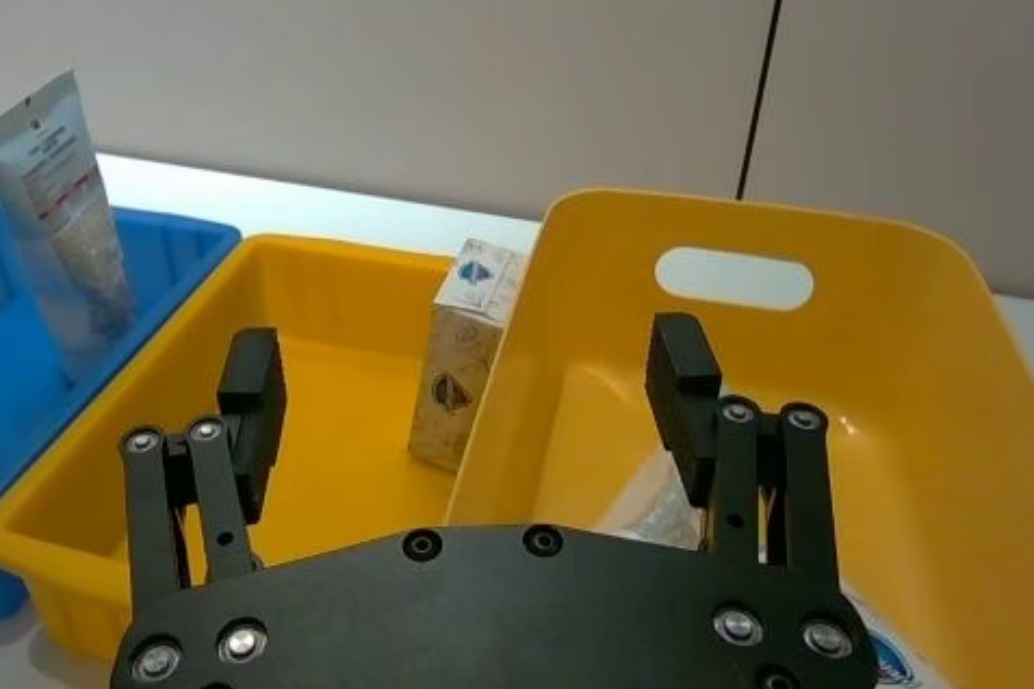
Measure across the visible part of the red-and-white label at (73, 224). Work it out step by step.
Actual size ≈ 5.2 cm
Edge pixels: (15, 241), (113, 214)
Apparent size = sqrt((113 - 15)^2 + (241 - 214)^2) = 102 px
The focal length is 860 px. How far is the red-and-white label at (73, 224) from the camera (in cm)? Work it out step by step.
Depth = focal length * actual size / apparent size = 860 * 5.2 / 102 = 43.8 cm
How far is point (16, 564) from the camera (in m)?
0.303
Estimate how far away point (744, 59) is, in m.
0.549
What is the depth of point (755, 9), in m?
0.532
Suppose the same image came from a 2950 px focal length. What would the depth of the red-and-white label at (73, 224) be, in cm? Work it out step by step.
Depth = focal length * actual size / apparent size = 2950 * 5.2 / 102 = 150.4 cm
